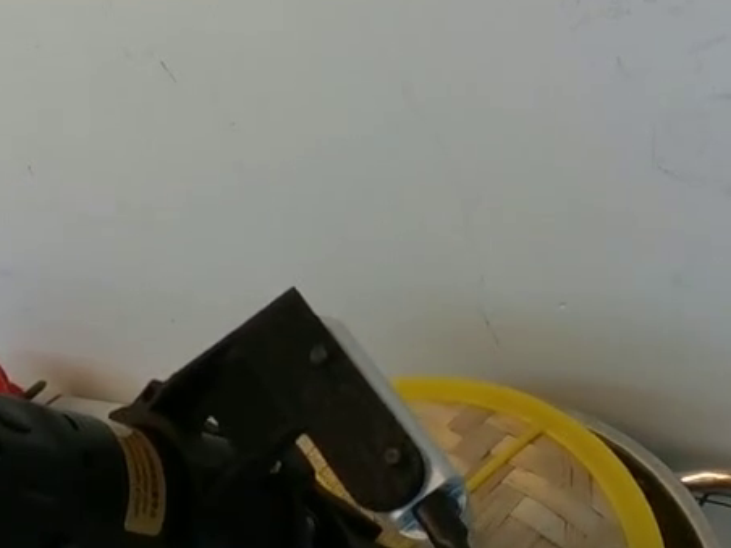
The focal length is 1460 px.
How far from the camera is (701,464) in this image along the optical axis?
2.344ft

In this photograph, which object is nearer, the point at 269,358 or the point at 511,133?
the point at 269,358

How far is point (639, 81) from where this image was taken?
1.890 feet

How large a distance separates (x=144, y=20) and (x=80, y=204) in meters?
0.135

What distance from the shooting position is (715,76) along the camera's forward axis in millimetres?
562

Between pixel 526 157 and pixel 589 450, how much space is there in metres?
0.129

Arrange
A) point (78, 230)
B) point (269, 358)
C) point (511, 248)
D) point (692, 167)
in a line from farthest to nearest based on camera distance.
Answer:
point (78, 230)
point (511, 248)
point (692, 167)
point (269, 358)

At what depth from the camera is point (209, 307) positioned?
2.528ft

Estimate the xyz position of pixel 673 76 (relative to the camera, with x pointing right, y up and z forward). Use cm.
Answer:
(11.8, 7.5, 56.9)

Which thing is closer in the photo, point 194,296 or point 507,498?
point 507,498

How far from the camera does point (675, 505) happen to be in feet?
2.064

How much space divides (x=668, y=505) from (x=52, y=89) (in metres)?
0.342

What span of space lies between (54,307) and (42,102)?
0.506 ft

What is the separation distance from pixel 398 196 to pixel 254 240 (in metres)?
0.092

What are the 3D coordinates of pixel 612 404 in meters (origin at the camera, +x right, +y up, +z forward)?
(0.120, -0.064, 0.708)

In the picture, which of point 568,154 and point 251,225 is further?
point 251,225

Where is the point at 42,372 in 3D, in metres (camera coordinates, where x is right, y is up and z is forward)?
(-0.192, -0.059, 0.876)

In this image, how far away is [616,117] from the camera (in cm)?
59.1

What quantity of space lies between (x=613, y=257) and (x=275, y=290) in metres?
0.184

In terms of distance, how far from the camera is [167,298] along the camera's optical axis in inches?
30.69

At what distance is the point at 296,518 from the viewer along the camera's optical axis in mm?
486

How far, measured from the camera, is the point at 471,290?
690 millimetres

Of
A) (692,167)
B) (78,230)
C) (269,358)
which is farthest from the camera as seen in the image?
(78,230)
